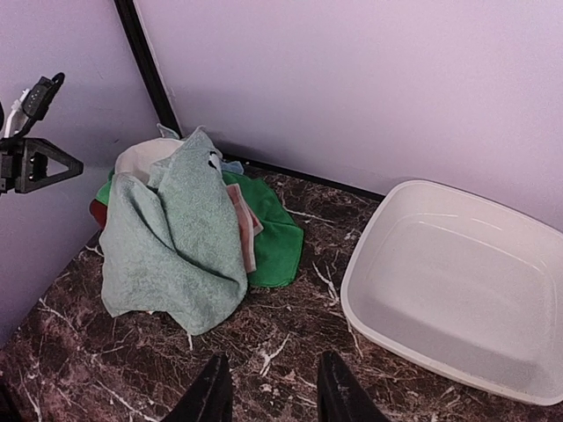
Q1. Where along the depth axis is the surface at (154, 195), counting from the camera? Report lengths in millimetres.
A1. 361 millimetres.

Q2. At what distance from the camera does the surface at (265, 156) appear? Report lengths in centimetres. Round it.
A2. Approximately 67 centimetres.

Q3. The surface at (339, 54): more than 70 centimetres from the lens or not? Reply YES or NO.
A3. NO

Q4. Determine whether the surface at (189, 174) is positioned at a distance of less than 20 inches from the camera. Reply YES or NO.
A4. YES

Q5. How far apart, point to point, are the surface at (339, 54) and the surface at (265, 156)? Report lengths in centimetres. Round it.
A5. Estimated: 31 centimetres.

